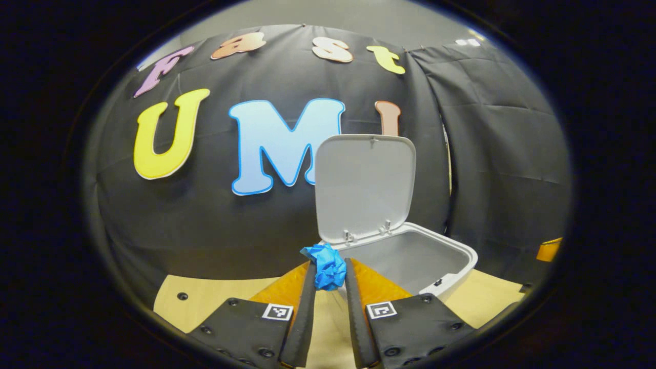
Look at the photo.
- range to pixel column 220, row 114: 0.369 meters.
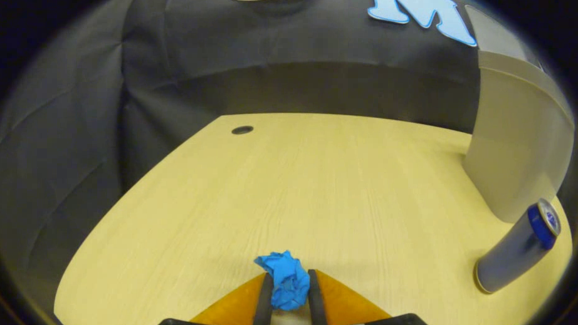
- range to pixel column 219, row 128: 0.520 meters.
